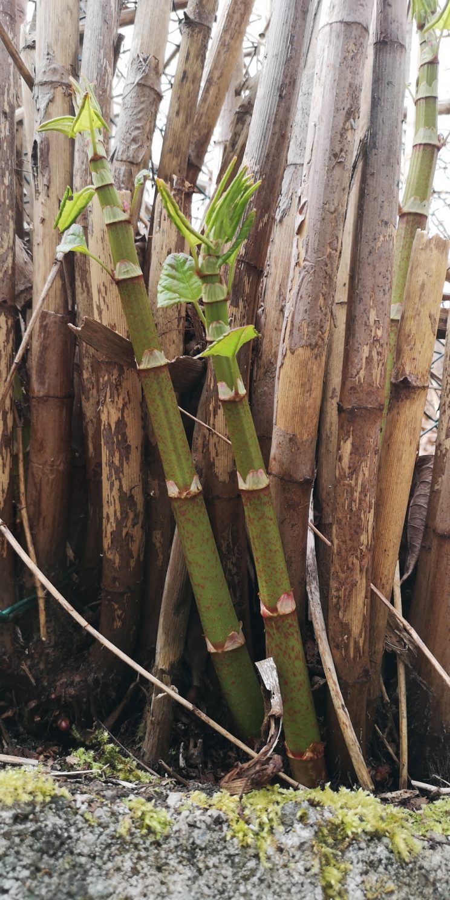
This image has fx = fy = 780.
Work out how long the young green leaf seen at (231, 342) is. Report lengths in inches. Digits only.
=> 1.6
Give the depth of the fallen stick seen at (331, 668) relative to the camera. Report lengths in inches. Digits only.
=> 24.4
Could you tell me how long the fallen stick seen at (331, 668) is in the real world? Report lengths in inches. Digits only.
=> 8.1
